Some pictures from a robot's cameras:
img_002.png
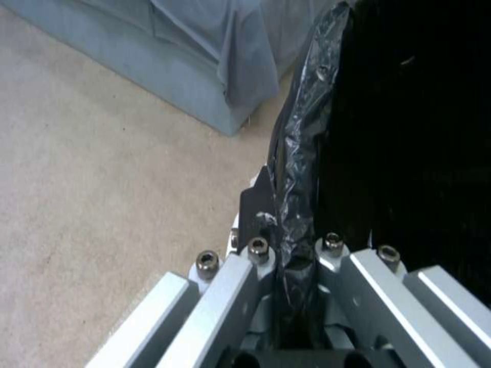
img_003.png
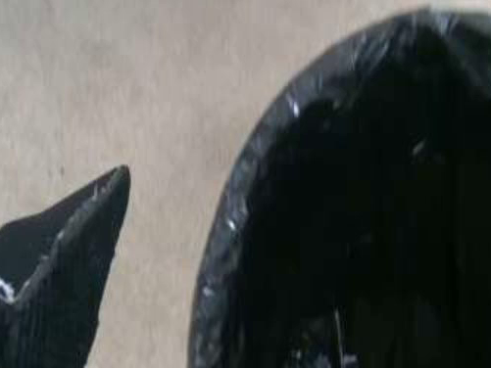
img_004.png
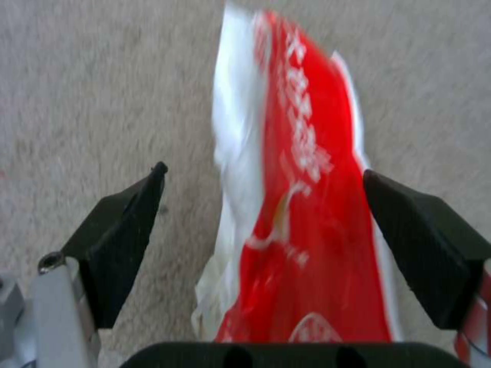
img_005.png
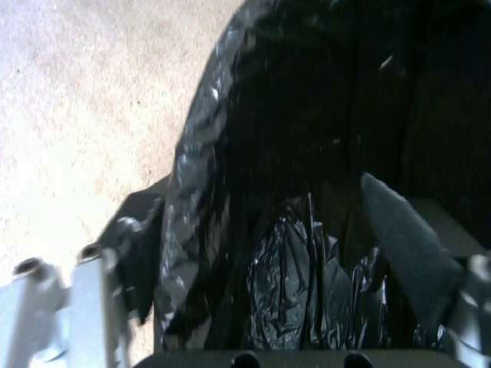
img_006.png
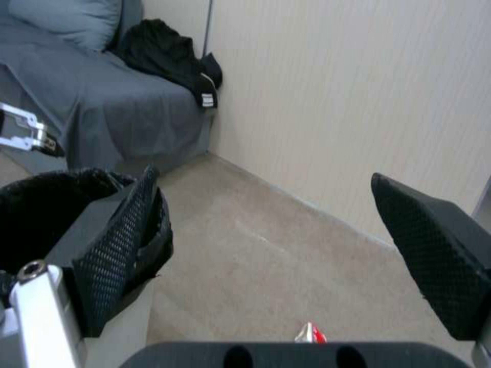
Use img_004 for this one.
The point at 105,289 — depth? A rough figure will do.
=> Approx. 8 centimeters
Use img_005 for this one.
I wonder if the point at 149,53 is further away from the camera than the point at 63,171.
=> Yes
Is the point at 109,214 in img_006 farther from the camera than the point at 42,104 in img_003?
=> No
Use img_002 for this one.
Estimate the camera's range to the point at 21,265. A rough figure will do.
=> Approx. 49 centimeters
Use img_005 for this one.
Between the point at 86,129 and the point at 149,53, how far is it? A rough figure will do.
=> Approx. 12 centimeters
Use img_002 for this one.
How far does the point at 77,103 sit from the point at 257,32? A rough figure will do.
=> Approx. 61 centimeters
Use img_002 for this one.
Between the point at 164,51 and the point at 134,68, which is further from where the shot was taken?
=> The point at 134,68
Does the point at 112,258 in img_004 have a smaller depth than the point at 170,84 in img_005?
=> Yes
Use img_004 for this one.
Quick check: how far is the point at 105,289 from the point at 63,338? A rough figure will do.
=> Approx. 2 centimeters
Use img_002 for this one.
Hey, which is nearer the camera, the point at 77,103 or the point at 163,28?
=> The point at 163,28
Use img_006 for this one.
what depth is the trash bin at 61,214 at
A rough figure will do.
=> Approx. 44 centimeters
